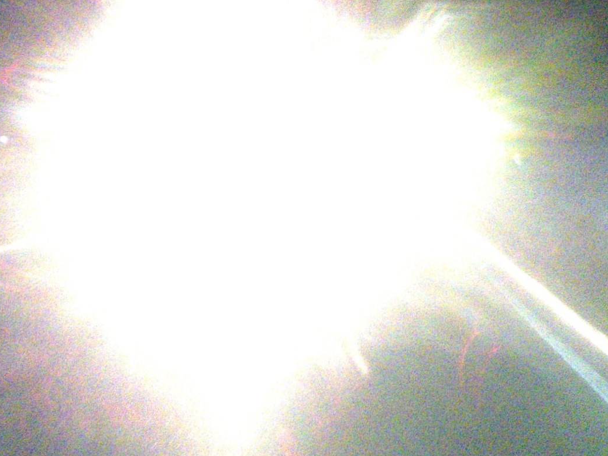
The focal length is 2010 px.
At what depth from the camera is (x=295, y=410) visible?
11.7m

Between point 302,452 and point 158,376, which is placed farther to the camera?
point 158,376

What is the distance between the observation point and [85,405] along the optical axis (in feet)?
39.0

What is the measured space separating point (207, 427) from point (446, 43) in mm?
55739

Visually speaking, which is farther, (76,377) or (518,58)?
(518,58)

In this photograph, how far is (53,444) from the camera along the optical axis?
34.3 ft

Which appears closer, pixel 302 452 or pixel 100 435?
pixel 302 452

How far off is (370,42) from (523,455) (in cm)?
5711

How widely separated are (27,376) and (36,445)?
3.21 meters

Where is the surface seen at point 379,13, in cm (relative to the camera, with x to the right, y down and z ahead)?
(250, -704, 6613)

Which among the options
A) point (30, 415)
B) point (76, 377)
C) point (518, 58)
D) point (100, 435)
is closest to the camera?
point (100, 435)

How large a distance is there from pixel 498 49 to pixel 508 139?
9.70 feet

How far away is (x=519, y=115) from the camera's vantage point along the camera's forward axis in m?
66.1

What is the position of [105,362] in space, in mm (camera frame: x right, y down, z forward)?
(-1404, 940, 14291)

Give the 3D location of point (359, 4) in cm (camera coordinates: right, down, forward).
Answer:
(183, -733, 6622)

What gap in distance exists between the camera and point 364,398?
1236 centimetres

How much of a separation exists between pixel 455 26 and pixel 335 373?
174 feet

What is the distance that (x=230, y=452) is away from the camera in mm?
10186

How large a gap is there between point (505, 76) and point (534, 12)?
91.2 inches

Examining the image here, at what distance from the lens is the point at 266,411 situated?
11748 mm

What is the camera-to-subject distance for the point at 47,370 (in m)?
14.0

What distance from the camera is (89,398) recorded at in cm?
1227

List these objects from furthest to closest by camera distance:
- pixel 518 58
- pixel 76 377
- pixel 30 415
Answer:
pixel 518 58, pixel 76 377, pixel 30 415
